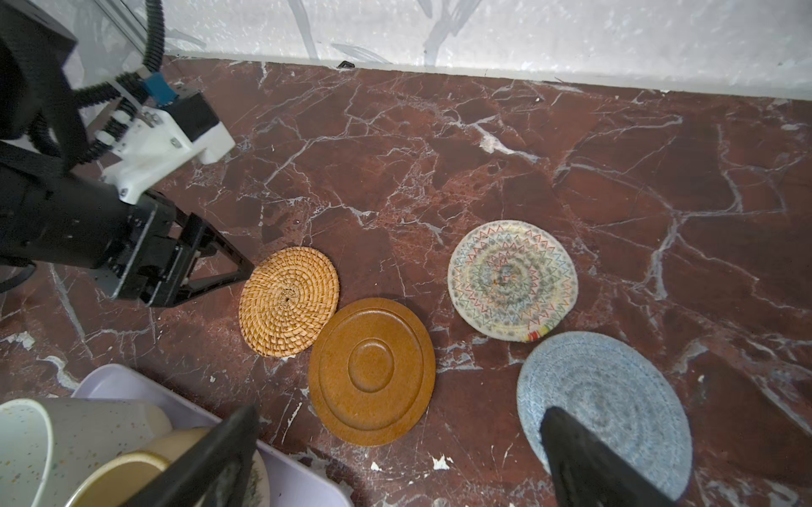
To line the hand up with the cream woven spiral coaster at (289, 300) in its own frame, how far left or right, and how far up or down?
It's 10.9 centimetres to the left and 7.7 centimetres down.

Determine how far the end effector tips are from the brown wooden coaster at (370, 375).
Something like 15.4 centimetres.

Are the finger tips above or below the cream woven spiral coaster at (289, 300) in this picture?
In the picture, the finger tips are below the cream woven spiral coaster at (289, 300).

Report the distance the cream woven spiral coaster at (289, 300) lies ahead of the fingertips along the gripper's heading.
Estimated 17.4 centimetres.

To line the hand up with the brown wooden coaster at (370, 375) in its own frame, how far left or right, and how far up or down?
The in-plane displacement from the gripper axis to the brown wooden coaster at (370, 375) amounts to 2.3 centimetres to the left and 10.5 centimetres down.

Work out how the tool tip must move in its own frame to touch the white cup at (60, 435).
The TCP reaches the white cup at (60, 435) after a tool-frame translation of 20.9 centimetres to the left, 8.4 centimetres down and 4.7 centimetres forward.

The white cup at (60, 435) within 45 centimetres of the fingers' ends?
yes

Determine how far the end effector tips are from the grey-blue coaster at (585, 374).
18.6 centimetres, roughly.

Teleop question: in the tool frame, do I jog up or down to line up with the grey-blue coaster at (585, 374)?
In the gripper frame, pointing straight at the grey-blue coaster at (585, 374) requires the gripper to move down.

